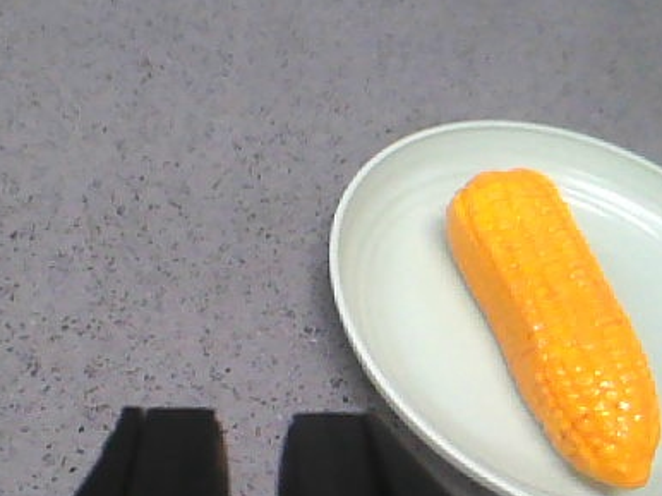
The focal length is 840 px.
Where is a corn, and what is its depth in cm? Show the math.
Location: (571, 347)
Endpoints: (485, 173), (638, 487)
Span in the image = sqrt((638 - 485)^2 + (487 - 173)^2) = 349 px
Actual span: about 13.1 cm
Distance = focal length * actual span / span in the image = 840 * 13.1 / 349 = 31.5 cm
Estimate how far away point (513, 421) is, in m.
0.311
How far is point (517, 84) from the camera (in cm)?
46.1
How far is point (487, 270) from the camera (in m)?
0.321
